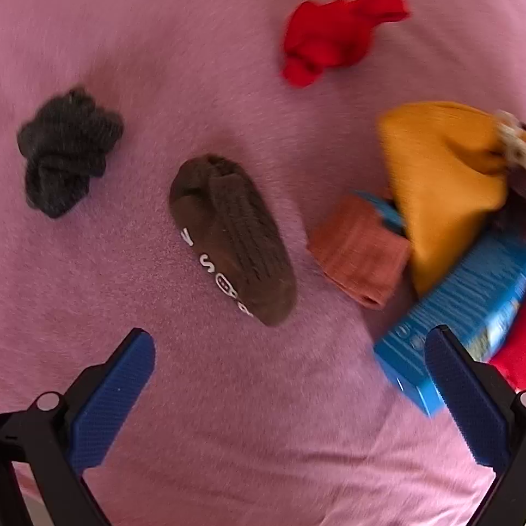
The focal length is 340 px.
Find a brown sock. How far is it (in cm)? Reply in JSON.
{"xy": [222, 218], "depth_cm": 16.0}
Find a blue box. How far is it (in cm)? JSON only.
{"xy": [479, 297], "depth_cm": 17.4}
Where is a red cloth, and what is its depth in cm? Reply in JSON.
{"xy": [331, 34], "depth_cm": 16.8}
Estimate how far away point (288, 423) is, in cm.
18.7
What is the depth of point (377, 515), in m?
0.20
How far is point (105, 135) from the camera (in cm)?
14.7
